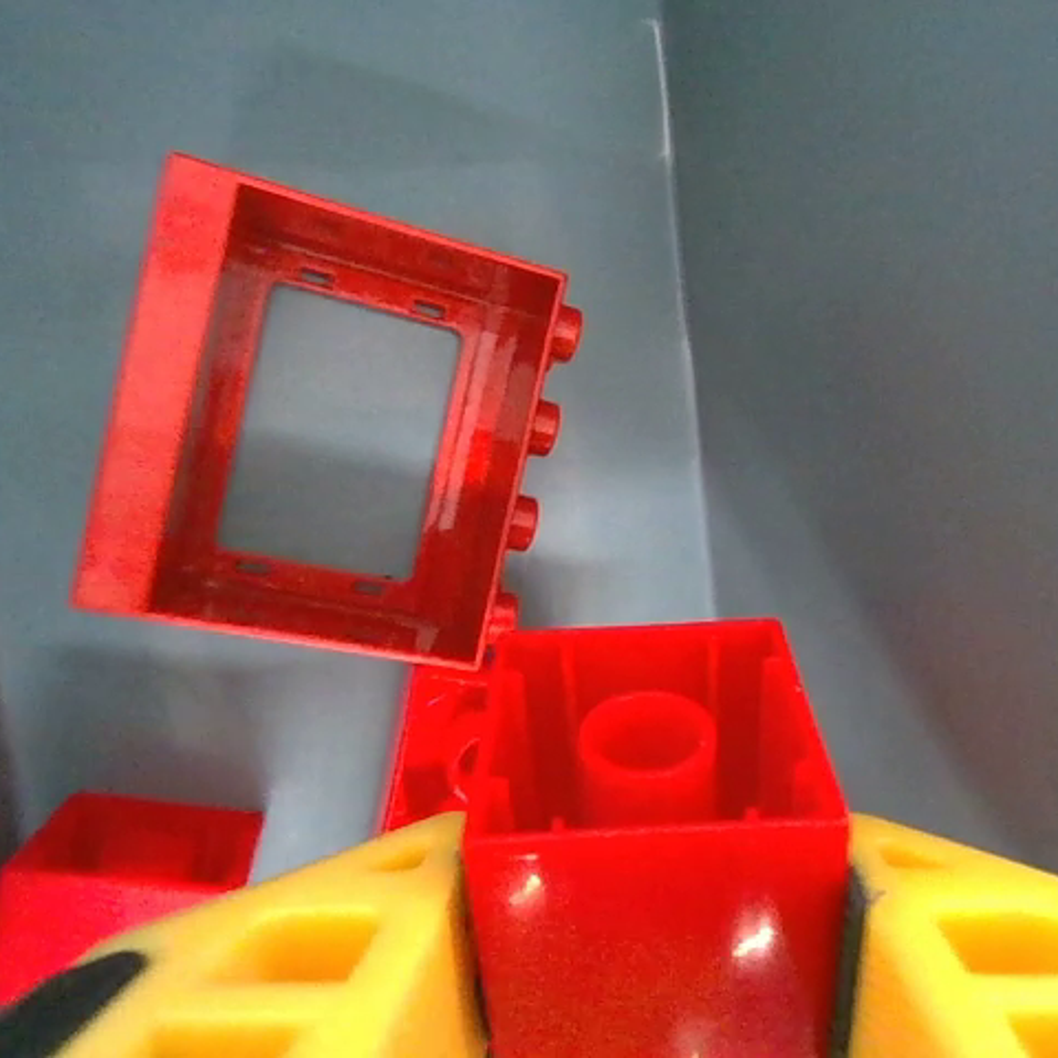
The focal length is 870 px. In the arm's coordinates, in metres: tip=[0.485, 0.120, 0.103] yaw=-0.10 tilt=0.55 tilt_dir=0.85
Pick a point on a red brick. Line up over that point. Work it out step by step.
Red brick: pixel (655, 772)
Where the gripper would land: (653, 858)
Gap right in the image ≈ -0.003 m
Gap up in the image ≈ 0.013 m
Image right, in the arm's axes = (cos(yaw), sin(yaw)) = (cos(-0.10), sin(-0.10)) = (0.995, -0.100)
Image up, in the arm's axes = (-sin(yaw), cos(yaw)) = (0.100, 0.995)
Move = gap right × image right + gap up × image up = -0.003 × (0.995, -0.100) + 0.013 × (0.100, 0.995) = (-0.002, 0.013) m
Target = tip + move = (0.485, 0.120) + (-0.002, 0.013) = (0.483, 0.133) m
Distance to move = √((-0.002)² + 0.013²) = 0.013 m
Lined up already (within 0.02 m)? 0.013 < 0.02, so yes
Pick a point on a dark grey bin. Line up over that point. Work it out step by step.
Dark grey bin: pixel (937, 331)
Where the gripper would land: (653, 858)
Gap right in the image ≈ 0.039 m
Gap up in the image ≈ 0.059 m
Image right, in the arm's axes = (cos(yaw), sin(yaw)) = (cos(-0.10), sin(-0.10)) = (0.995, -0.100)
Image up, in the arm's axes = (-sin(yaw), cos(yaw)) = (0.100, 0.995)
Move = gap right × image right + gap up × image up = 0.039 × (0.995, -0.100) + 0.059 × (0.100, 0.995) = (0.045, 0.055) m
Target = tip + move = (0.485, 0.120) + (0.045, 0.055) = (0.530, 0.175) m
Distance to move = √(0.045² + 0.055²) = 0.071 m
Lined up already (within 0.02 m)? 0.071 ≥ 0.02, so no
